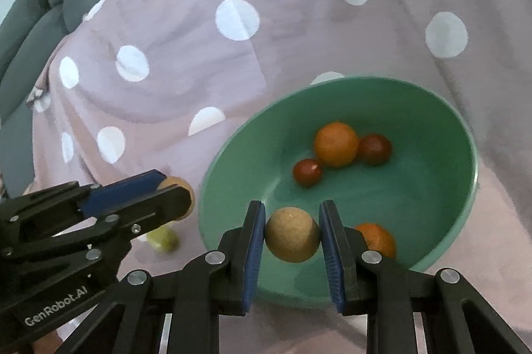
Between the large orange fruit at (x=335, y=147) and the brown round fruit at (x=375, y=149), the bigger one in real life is the large orange fruit.
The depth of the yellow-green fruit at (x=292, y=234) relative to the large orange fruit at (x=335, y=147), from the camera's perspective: closer.
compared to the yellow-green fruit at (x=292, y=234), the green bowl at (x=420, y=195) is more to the right in this shot.
